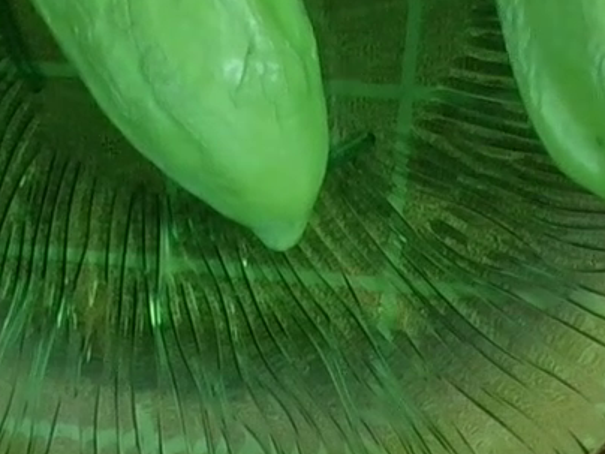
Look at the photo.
> What's the camera's distance to the spot at (62, 229)?
29.2 centimetres
> Of the spot at (536, 282) and the spot at (599, 41), which lies nearer to the camera?
The spot at (599, 41)
> Depth reading at the spot at (301, 150)?
25.6 centimetres
> So how far away from us is the spot at (246, 322) in this picture?
28.8 centimetres
> The spot at (201, 201) is less than 19 centimetres from camera, true?
No
> What's the range from the camera to the spot at (466, 390)?
27.0 centimetres
> what is distance between the spot at (246, 322) and the spot at (536, 282)
6.1 centimetres
